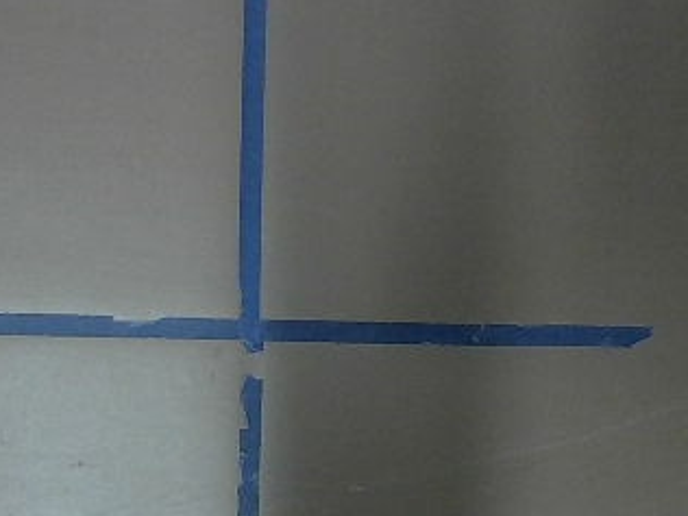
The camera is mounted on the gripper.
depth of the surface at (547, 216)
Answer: 18.6 inches.
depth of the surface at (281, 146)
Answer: 18.2 inches.
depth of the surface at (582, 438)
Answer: 18.8 inches.
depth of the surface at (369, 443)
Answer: 18.5 inches.
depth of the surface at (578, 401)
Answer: 18.8 inches.
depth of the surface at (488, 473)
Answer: 18.7 inches.
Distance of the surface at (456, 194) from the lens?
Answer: 18.5 inches.
